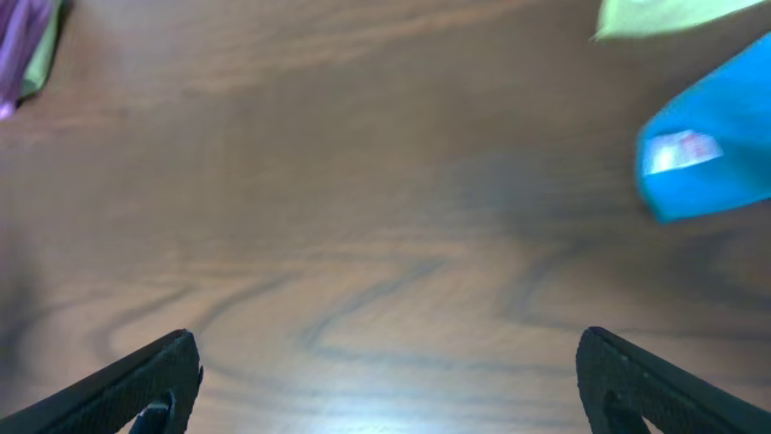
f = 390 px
Question: Which way must you shift to be aligned with the green cloth at pixel (633, 18): left or right?
Answer: Right

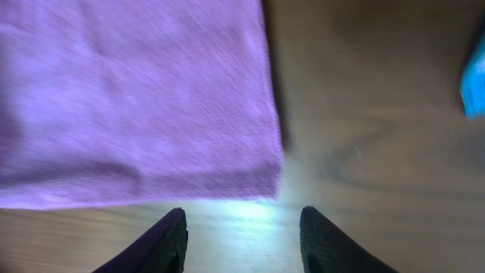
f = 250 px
Question: Which way must you shift to be aligned with the purple cloth at pixel (139, 120): left or right?
Answer: Left

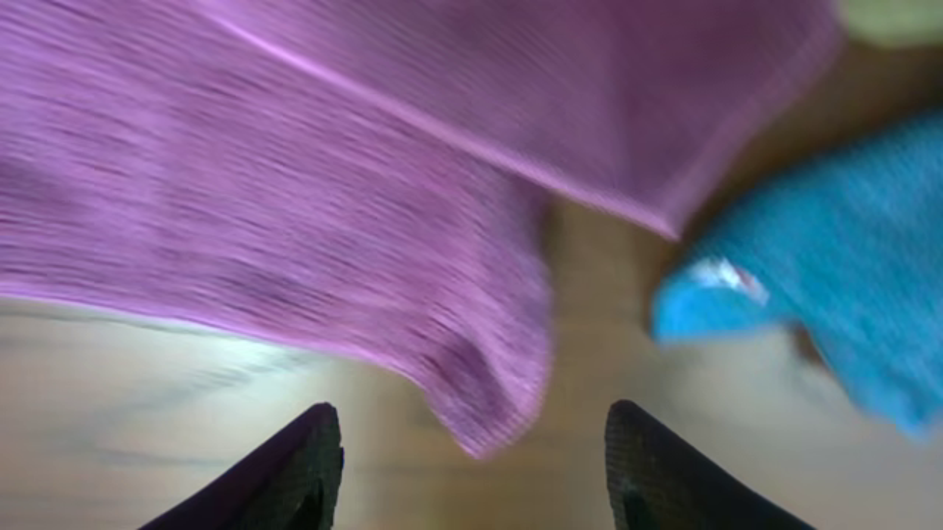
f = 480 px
Question: Which way must you shift to be aligned with the purple cloth at pixel (283, 161): left or right?
Answer: Left

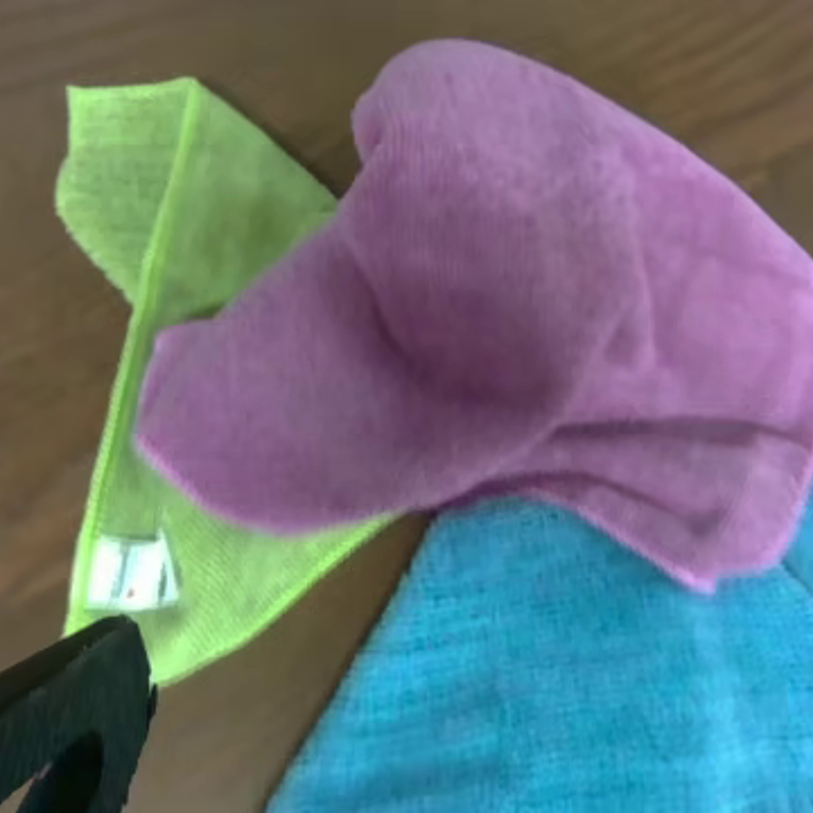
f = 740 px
Question: Which way must you shift to be aligned with the green cloth at pixel (190, 202): left or right?
Answer: Left

